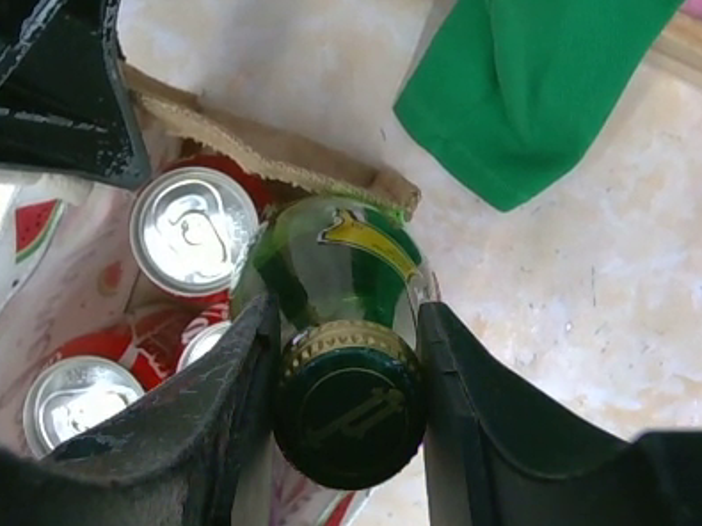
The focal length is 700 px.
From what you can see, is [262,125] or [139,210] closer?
[139,210]

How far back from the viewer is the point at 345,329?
12.0 centimetres

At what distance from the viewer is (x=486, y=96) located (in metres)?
0.384

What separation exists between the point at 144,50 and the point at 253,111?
0.072 metres

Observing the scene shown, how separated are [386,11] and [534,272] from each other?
0.176 m

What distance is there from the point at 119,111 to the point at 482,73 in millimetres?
210

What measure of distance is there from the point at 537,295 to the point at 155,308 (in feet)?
0.717

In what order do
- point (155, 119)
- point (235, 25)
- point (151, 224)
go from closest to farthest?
1. point (155, 119)
2. point (151, 224)
3. point (235, 25)

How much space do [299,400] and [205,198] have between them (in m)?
0.207

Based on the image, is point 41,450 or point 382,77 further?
point 382,77

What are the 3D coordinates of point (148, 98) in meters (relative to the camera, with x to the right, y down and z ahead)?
(-0.076, -0.062, 0.260)

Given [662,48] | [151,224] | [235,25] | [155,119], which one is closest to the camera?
[155,119]

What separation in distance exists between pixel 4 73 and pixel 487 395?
6.97 inches

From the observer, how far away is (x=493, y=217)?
1.333 feet

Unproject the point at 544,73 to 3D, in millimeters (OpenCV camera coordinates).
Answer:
(101, -98, 353)

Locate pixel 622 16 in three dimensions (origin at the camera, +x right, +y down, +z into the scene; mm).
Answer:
(136, -123, 335)

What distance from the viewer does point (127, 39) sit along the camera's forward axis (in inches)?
15.69

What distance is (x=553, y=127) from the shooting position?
37.0cm

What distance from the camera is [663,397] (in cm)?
41.6

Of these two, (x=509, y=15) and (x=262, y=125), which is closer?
(x=509, y=15)

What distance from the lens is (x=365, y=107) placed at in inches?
15.77

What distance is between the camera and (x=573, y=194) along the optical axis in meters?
0.405

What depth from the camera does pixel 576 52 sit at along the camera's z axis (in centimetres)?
34.8
